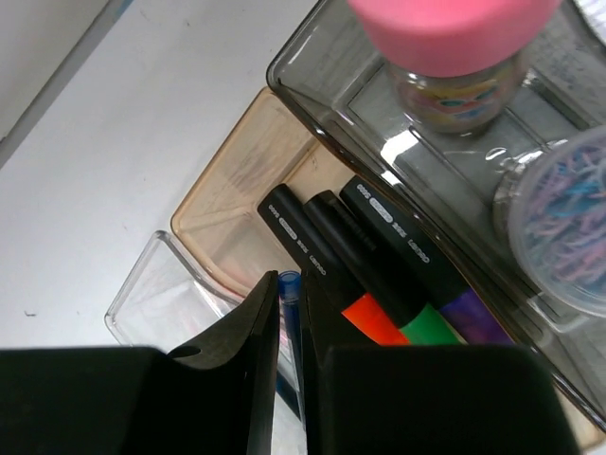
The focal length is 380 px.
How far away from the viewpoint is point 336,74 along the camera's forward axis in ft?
0.597

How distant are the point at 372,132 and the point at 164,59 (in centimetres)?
14.1

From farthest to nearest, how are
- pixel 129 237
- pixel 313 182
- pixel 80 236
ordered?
1. pixel 80 236
2. pixel 129 237
3. pixel 313 182

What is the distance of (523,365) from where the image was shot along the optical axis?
0.032 m

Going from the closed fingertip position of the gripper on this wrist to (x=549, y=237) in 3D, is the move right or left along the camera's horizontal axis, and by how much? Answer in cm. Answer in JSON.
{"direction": "right", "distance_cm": 8.1}

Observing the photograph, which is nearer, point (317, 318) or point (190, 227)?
point (317, 318)

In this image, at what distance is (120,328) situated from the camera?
296 millimetres

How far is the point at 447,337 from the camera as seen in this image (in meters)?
0.164

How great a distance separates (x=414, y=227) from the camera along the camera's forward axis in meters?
0.173

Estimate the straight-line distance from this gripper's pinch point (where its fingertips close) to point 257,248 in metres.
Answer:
0.082

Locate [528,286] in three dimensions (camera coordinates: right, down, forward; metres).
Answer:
(0.098, 0.025, 0.162)

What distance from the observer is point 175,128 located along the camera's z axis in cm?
23.5

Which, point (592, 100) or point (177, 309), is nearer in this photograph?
point (592, 100)

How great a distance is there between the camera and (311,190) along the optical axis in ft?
0.675

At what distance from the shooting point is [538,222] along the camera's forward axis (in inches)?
4.59

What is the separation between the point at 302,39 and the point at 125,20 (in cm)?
13.0

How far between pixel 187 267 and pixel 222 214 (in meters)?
0.051

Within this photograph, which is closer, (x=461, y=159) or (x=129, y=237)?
(x=461, y=159)

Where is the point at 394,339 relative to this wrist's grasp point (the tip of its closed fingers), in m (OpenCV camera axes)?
(0.046, 0.030, 0.020)

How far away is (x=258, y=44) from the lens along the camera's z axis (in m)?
0.202

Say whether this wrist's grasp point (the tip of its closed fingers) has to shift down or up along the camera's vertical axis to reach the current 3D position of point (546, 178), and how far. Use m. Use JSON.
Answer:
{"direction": "up", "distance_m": 0.035}

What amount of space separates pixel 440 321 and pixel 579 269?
74 mm

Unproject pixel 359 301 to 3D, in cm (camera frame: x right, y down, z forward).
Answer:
(2.5, 3.3, 17.4)

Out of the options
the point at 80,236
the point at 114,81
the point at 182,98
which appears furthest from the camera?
the point at 80,236

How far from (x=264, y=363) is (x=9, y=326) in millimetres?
397

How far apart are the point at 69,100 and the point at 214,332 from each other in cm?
26.5

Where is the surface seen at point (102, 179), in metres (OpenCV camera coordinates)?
(-0.147, -0.037, 0.271)
